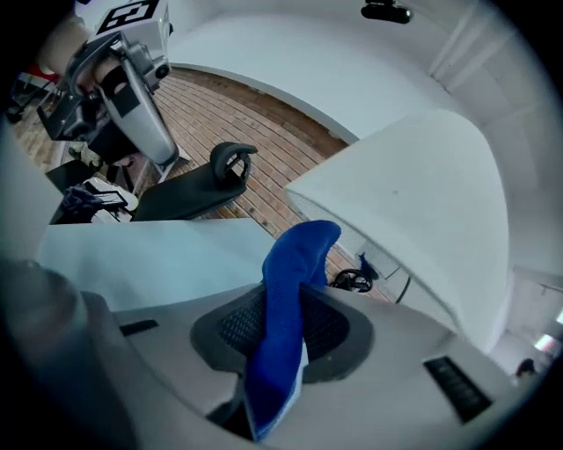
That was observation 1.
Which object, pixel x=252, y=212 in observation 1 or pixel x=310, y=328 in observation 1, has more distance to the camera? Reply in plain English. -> When pixel x=252, y=212 in observation 1 and pixel x=310, y=328 in observation 1 are compared by camera distance, the farther is pixel x=252, y=212 in observation 1.
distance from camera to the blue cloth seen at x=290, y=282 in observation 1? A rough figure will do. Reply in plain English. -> Along the camera's viewing axis, the blue cloth seen at x=290, y=282 in observation 1 is 10 centimeters out.
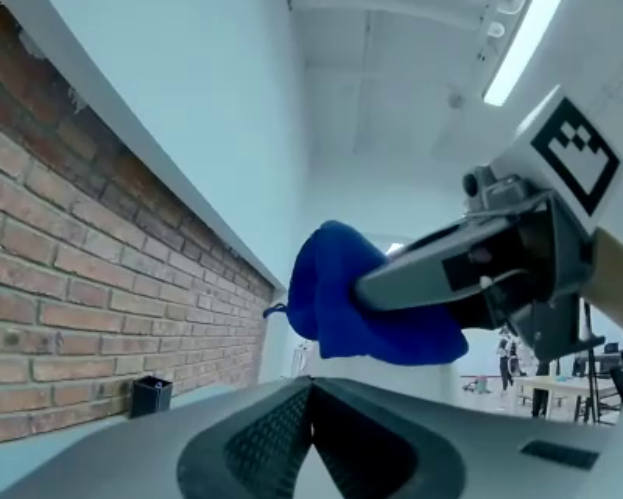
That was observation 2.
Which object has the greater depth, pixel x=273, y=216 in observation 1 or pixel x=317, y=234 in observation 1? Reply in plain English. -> Ranking pixel x=273, y=216 in observation 1 and pixel x=317, y=234 in observation 1 by depth, the farther comes out as pixel x=273, y=216 in observation 1.
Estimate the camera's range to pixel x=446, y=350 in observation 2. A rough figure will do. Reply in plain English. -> The distance from the camera to pixel x=446, y=350 in observation 2 comes out to 14 centimeters.
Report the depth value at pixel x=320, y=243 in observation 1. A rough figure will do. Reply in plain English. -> In camera coordinates, pixel x=320, y=243 in observation 1 has a depth of 11 centimeters.
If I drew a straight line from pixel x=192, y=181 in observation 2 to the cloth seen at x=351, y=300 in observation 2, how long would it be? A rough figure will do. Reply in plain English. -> The distance separating pixel x=192, y=181 in observation 2 and the cloth seen at x=351, y=300 in observation 2 is roughly 61 centimeters.
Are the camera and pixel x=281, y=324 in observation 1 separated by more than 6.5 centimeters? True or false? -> True
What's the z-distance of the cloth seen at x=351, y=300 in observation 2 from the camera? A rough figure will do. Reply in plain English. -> The range from the camera to the cloth seen at x=351, y=300 in observation 2 is 15 centimeters.
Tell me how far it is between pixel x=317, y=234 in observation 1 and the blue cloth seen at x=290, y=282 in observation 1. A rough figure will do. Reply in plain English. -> Pixel x=317, y=234 in observation 1 and the blue cloth seen at x=290, y=282 in observation 1 sit about 5 centimeters from each other.
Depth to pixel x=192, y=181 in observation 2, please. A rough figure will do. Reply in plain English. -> Judging by eye, pixel x=192, y=181 in observation 2 is 60 centimeters from the camera.
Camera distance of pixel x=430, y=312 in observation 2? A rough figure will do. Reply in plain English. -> Pixel x=430, y=312 in observation 2 appears at a camera distance of 15 centimeters.
